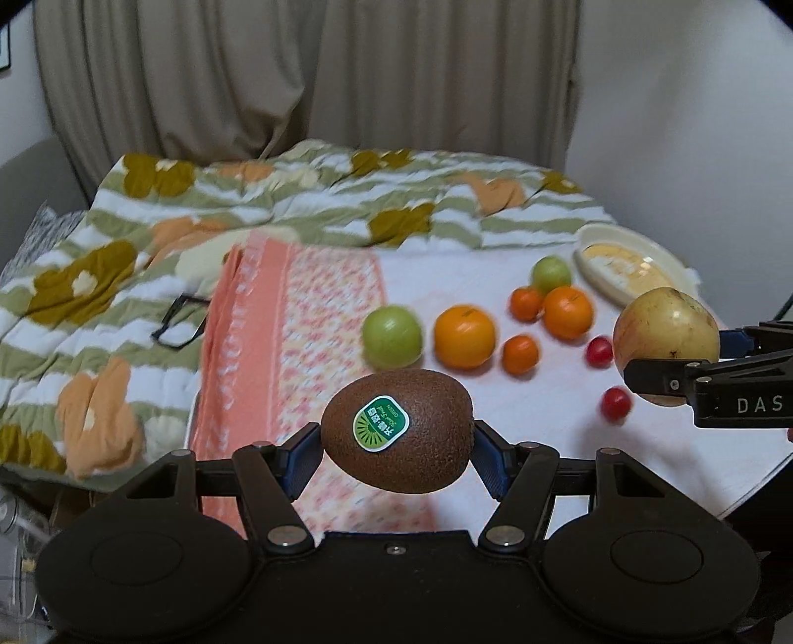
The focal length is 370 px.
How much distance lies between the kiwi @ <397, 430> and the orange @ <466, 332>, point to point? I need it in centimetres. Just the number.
19.5
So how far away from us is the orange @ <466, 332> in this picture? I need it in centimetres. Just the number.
30.9
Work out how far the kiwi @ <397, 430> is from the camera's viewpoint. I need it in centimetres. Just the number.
12.8
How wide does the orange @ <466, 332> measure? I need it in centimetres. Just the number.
5.5
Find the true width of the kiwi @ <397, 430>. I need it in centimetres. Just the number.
5.8
